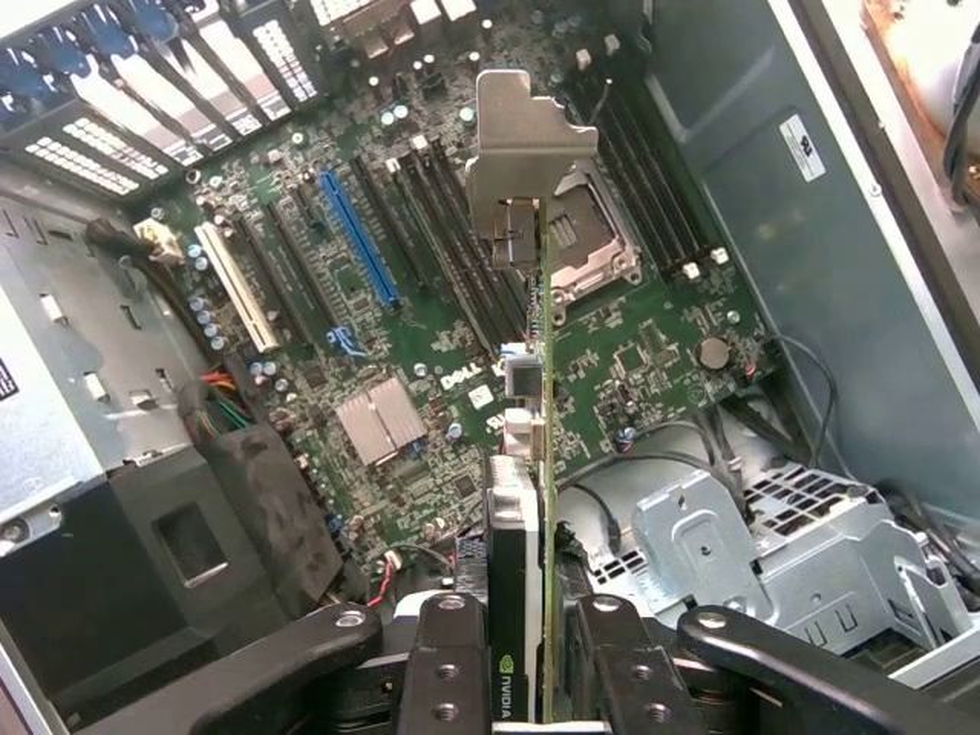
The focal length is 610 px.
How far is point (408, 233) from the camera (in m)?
0.380
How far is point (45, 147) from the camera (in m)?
0.288
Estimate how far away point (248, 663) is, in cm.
8.7
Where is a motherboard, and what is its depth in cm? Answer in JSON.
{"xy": [339, 271], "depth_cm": 38.1}
